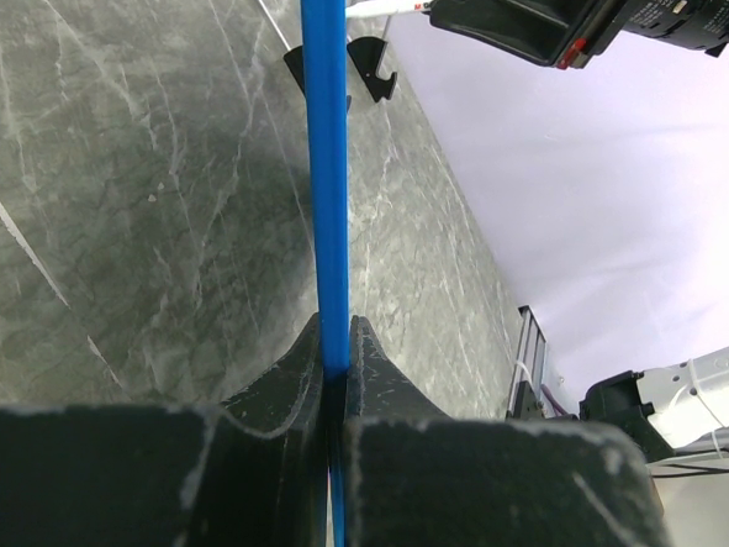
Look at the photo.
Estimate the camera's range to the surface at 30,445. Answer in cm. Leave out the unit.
3.3
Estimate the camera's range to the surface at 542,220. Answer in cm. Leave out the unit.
73.7
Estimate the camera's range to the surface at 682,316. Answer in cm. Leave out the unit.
72.8
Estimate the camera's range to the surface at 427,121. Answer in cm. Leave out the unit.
69.0
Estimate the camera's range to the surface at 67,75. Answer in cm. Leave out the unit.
22.9
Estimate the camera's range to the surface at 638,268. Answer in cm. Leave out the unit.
72.1
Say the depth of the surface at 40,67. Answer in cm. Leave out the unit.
21.9
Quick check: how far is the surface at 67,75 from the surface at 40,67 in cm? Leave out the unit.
1.2
